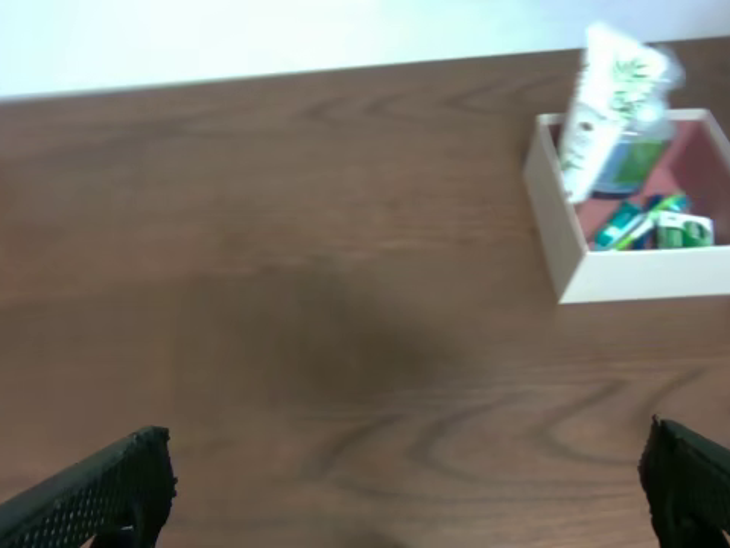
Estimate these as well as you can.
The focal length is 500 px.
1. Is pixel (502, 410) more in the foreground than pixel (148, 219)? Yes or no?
Yes
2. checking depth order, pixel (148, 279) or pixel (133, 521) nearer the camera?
pixel (133, 521)
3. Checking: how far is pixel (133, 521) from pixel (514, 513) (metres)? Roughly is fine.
0.39
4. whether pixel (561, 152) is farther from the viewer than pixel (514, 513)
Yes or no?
Yes
